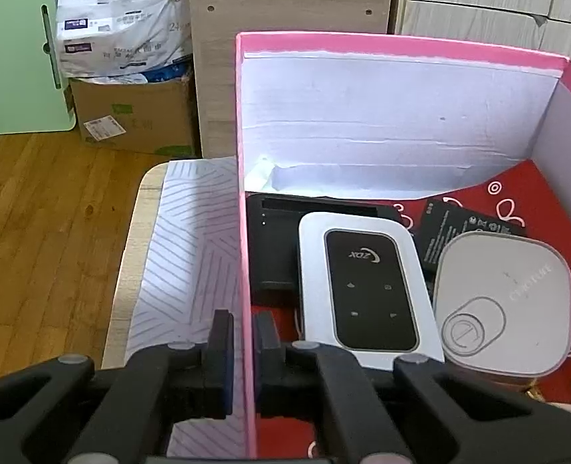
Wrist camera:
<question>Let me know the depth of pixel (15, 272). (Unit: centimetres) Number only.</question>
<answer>111.0</answer>
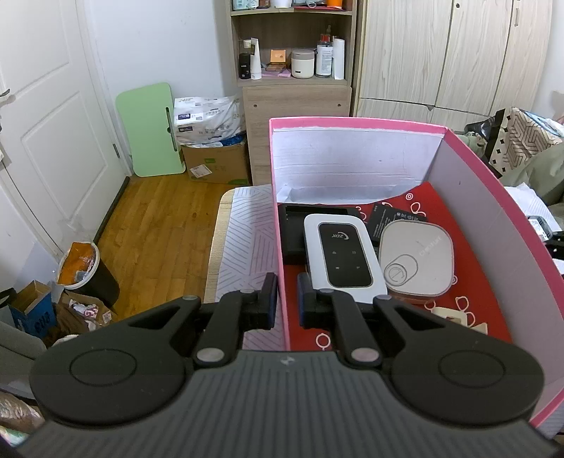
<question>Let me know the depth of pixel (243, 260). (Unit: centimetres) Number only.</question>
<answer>23.6</answer>
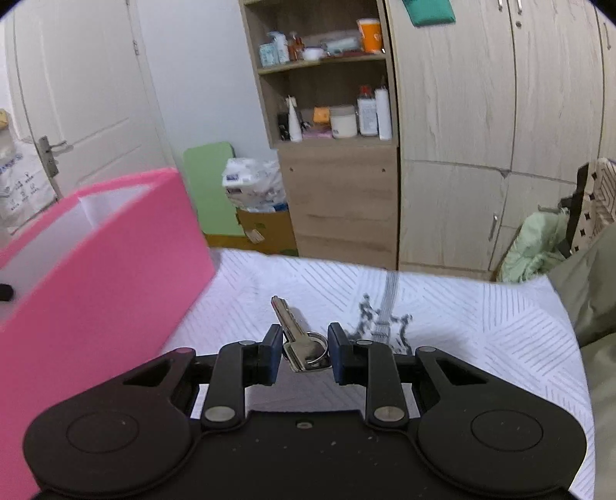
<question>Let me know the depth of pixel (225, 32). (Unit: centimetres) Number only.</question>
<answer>103.0</answer>
